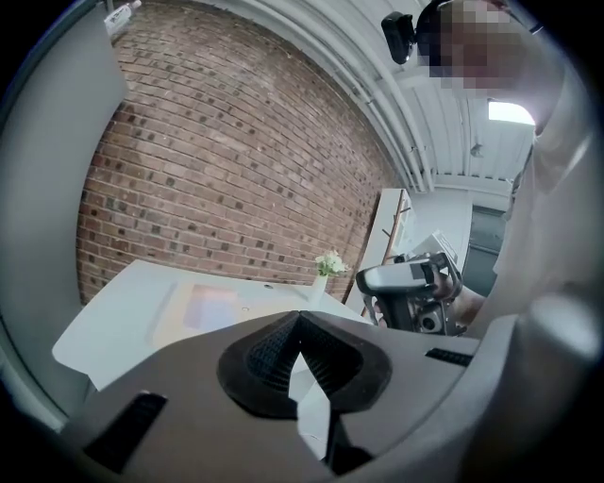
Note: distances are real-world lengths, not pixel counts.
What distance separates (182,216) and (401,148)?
2446 mm

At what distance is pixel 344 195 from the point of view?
1204 mm

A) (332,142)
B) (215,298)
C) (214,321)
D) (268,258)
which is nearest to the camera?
(214,321)

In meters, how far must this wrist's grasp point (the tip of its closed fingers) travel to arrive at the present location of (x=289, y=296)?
0.745

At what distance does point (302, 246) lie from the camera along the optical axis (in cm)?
104.1

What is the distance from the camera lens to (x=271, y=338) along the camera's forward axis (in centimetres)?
7.2

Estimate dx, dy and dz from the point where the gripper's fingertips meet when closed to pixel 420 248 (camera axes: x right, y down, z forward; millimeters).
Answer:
(176, -43, 72)

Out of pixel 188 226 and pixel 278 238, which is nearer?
pixel 188 226

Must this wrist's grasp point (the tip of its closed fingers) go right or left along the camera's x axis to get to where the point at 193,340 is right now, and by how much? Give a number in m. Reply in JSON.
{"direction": "left", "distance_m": 0.066}

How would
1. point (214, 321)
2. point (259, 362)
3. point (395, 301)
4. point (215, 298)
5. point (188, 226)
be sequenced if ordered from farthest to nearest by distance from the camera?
point (188, 226), point (215, 298), point (214, 321), point (395, 301), point (259, 362)

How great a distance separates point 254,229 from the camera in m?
0.806

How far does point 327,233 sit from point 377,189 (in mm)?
966

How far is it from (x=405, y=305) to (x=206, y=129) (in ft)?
3.137

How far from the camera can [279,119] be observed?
726 millimetres

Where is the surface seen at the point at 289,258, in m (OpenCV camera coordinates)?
(-0.081, 0.115, 0.992)

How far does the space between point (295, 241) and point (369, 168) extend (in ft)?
3.878

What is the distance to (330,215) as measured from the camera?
1147 mm

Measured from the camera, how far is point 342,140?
3.470 feet

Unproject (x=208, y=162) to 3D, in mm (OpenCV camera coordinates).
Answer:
(-460, -394, 582)

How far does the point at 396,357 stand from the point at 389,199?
5.666ft

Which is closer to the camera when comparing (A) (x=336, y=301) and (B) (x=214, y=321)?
(B) (x=214, y=321)

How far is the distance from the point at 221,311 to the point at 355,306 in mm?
1361

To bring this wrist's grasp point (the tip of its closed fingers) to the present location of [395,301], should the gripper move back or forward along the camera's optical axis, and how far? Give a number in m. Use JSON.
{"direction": "forward", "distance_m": 0.028}

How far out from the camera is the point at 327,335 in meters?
0.074

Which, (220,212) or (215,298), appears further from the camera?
(220,212)

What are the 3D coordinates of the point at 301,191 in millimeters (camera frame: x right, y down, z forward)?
(5, -339, 938)

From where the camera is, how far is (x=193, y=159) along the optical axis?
0.539 m
